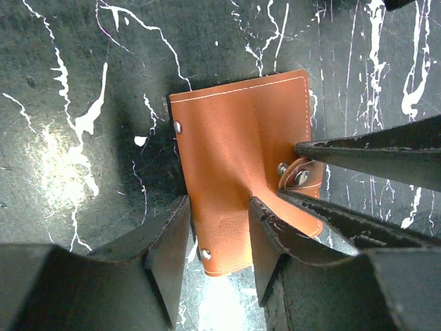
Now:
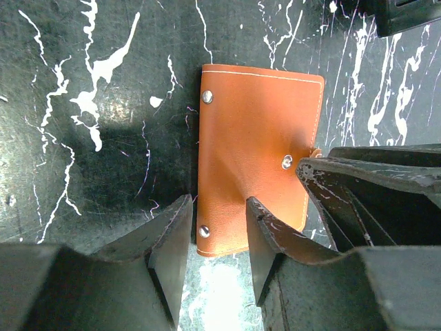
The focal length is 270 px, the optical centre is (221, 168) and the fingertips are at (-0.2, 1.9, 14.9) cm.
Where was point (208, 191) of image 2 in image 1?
[205, 214]
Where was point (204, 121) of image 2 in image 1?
[183, 150]
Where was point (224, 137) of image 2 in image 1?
[207, 162]
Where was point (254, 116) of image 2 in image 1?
[233, 134]
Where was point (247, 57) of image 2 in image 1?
[230, 73]
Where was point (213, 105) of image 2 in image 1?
[185, 133]
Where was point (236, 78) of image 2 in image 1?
[203, 102]
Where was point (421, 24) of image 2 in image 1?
out of view
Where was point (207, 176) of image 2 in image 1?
[202, 203]
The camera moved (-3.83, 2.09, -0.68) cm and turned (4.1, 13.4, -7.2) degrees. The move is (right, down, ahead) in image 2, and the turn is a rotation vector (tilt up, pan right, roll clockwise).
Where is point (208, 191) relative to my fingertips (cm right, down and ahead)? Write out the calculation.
In image 1: (205, 214)
Lens distortion: small
Corrected for the turn = (205, 214) rotated by (-4.1, -13.4, 7.2) degrees = (132, 230)
Disparity in x = 132 - 208 = -76 px
Pixels from centre = 132 - 221 = -89 px
Depth = (focal length * move right - pixels from centre * move ahead) / disparity = (270 * (-3.83) - (-89) * (-0.68)) / (-76) = (-1034.1 - 60.52) / (-76) = -1094.62 / (-76) = 14.4 cm
Right of the camera = (x - centre x) * depth / focal length = (208 - 221) * 14.4 / 270 = -0.7 cm
Down from the camera = (y - centre y) * depth / focal length = (191 - 168) * 14.4 / 270 = 1.2 cm
Offset = (right, down, depth) - fingertips = (-0.7, 1.2, 14.4) - (-0.2, 1.9, 14.9) = (-0.5, -0.7, -0.5) cm
Would closing now pinch that exact spot? yes
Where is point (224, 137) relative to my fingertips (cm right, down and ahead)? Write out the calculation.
In image 1: (207, 162)
Lens distortion: small
Corrected for the turn = (207, 162) rotated by (-4.1, -13.4, 7.2) degrees = (141, 176)
Disparity in x = 141 - 224 = -83 px
Pixels from centre = 141 - 221 = -80 px
Depth = (focal length * move right - pixels from centre * move ahead) / disparity = (270 * (-3.83) - (-80) * (-0.68)) / (-83) = (-1034.1 - 54.4) / (-83) = -1088.5 / (-83) = 13.1 cm
Right of the camera = (x - centre x) * depth / focal length = (224 - 221) * 13.1 / 270 = 0.1 cm
Down from the camera = (y - centre y) * depth / focal length = (137 - 168) * 13.1 / 270 = -1.5 cm
Offset = (right, down, depth) - fingertips = (0.1, -1.5, 13.1) - (-0.2, 1.9, 14.9) = (0.3, -3.4, -1.8) cm
Would closing now pinch that exact spot? no
